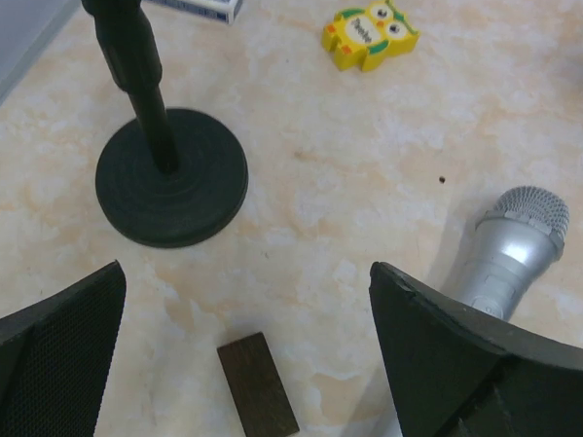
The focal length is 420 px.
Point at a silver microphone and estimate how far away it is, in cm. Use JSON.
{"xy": [517, 248], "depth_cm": 24.5}
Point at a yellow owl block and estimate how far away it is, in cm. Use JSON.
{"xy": [370, 34], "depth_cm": 33.8}
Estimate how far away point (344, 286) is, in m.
0.28
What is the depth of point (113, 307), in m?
0.14
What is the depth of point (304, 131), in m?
0.33
